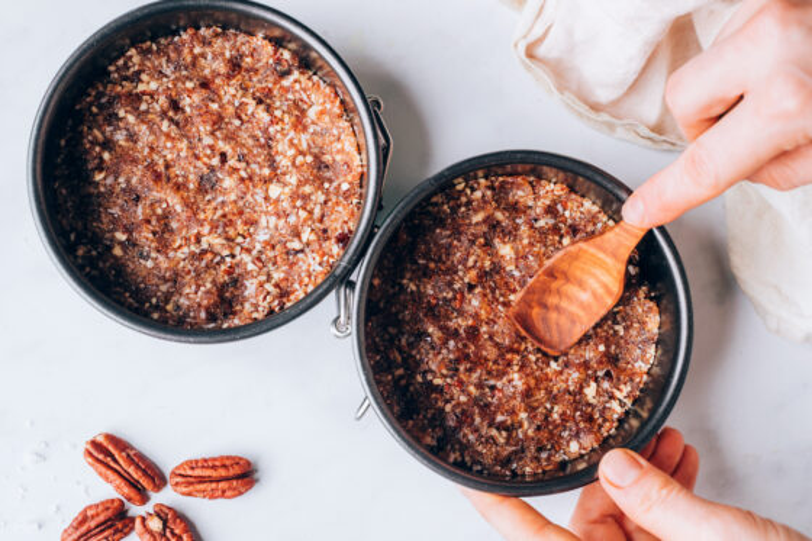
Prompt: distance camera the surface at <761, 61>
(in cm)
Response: It's 24 cm away.

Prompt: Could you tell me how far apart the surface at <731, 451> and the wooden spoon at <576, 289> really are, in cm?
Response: The distance is about 10 cm.

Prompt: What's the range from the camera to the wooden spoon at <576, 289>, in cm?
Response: I'd say 31 cm.

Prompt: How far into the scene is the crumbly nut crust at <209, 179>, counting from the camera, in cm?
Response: Depth: 32 cm.

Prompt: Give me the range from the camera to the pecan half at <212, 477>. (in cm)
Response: I'd say 34 cm.

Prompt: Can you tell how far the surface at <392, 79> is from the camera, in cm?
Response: 35 cm, roughly.

